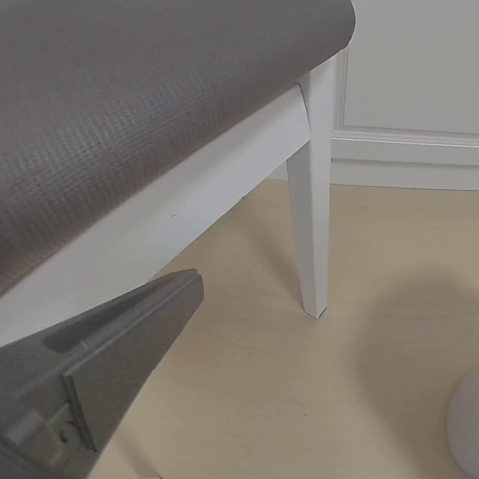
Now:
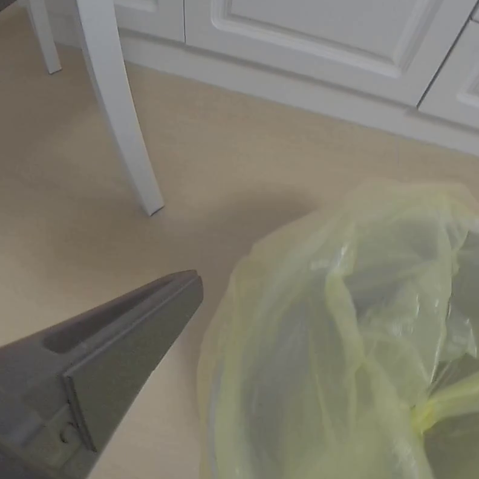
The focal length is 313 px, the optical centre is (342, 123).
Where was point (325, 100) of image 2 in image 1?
[428, 177]
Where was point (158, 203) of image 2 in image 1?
[323, 306]
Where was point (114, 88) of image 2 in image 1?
[320, 238]
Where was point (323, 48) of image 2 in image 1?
[426, 138]
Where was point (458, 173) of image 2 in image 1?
out of view
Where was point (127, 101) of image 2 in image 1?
[325, 243]
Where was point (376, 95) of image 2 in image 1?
[472, 165]
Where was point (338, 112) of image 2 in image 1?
[439, 184]
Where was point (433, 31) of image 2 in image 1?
out of view
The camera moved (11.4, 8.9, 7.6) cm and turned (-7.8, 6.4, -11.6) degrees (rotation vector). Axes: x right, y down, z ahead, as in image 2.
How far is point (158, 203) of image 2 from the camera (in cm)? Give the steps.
In image 1: (323, 306)
Lens distortion: too large to triangulate
Depth by eye ≈ 35.8 cm
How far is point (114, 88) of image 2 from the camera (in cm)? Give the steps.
In image 1: (320, 238)
Lens distortion: too large to triangulate
Depth by eye ≈ 22.0 cm
